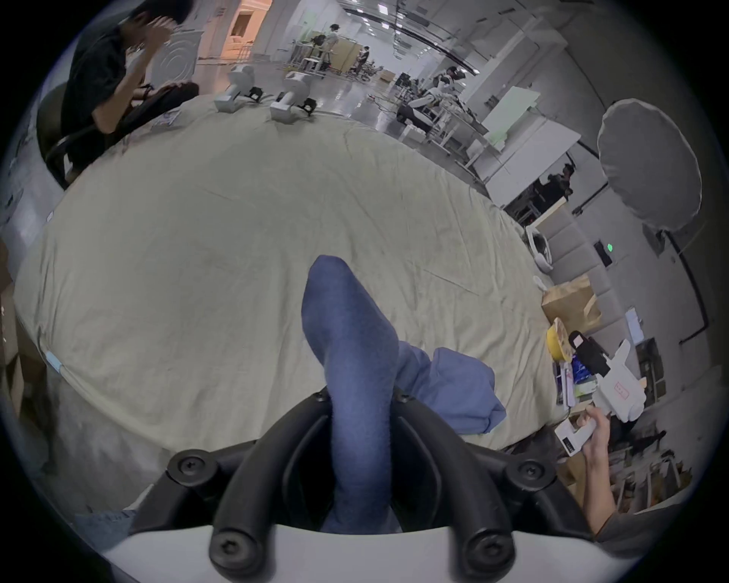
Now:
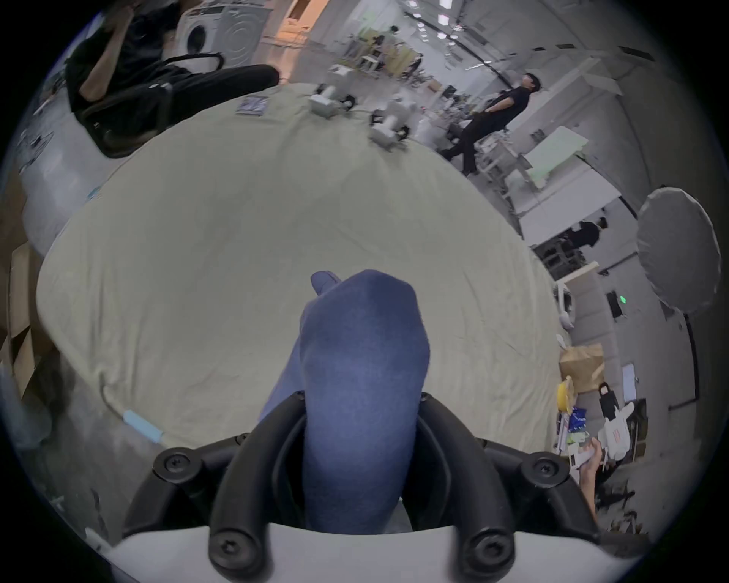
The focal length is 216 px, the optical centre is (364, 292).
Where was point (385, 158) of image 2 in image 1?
[280, 130]
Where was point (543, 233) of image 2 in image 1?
[511, 192]
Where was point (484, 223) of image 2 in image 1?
[410, 170]
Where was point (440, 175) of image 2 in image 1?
[352, 135]
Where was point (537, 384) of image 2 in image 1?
[508, 328]
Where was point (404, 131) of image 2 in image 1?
[310, 105]
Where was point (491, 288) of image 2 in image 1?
[411, 221]
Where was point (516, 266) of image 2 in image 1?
[459, 207]
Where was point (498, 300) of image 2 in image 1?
[424, 232]
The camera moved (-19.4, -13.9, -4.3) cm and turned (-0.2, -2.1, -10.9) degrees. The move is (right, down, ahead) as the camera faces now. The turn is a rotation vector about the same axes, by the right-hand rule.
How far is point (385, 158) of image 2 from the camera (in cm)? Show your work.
Same point in image 1: (280, 130)
Lens distortion: too large to triangulate
Depth by eye ≈ 54.5 cm
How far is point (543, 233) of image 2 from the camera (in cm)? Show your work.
Same point in image 1: (511, 192)
Lens distortion: too large to triangulate
Depth by eye ≈ 235.6 cm
